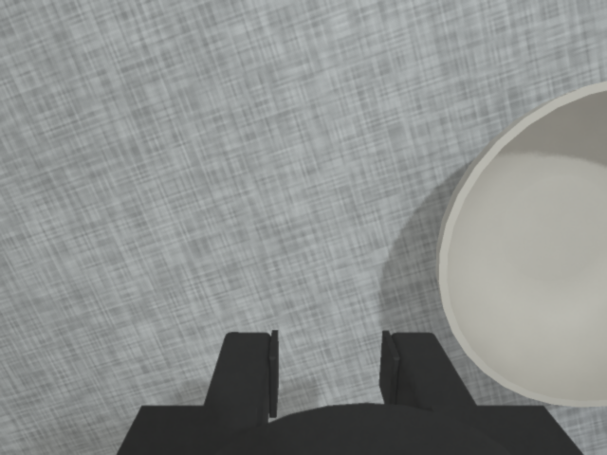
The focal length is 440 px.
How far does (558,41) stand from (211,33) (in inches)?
5.66

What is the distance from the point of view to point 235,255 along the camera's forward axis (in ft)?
0.685

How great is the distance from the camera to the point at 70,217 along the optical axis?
20.5cm

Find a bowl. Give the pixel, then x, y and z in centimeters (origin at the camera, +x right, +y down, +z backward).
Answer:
[534,253], at (10.6, 1.2, -20.3)

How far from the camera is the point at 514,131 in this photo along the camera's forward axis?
0.150 m

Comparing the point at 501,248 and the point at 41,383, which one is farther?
the point at 41,383

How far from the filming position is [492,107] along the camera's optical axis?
0.620 feet

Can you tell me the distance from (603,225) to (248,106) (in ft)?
0.551

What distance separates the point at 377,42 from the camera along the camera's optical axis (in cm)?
18.3

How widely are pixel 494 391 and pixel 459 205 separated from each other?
12.4 cm

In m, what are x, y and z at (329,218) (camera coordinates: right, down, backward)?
(0.012, -0.004, -0.203)

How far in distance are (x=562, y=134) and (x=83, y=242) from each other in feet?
0.714

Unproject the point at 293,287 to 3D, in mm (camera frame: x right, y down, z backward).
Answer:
(-5, 29, -213)

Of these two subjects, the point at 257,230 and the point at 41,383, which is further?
the point at 41,383

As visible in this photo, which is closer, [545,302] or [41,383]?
[545,302]

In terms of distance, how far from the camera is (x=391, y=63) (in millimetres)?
185

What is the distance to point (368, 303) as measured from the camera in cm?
21.5

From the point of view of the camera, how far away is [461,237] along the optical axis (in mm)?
192
